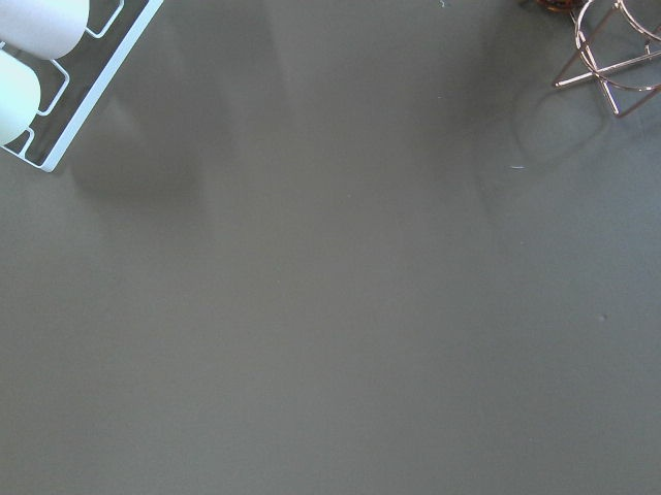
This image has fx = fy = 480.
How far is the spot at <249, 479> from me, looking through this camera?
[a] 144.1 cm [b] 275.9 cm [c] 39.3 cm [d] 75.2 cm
c
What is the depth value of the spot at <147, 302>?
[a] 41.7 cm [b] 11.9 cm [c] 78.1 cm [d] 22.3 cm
a
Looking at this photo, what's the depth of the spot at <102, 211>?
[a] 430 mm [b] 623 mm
a
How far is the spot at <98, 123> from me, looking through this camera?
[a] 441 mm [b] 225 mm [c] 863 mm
a
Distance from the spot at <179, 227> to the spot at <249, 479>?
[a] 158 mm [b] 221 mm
b
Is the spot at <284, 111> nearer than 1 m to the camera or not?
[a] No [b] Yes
b
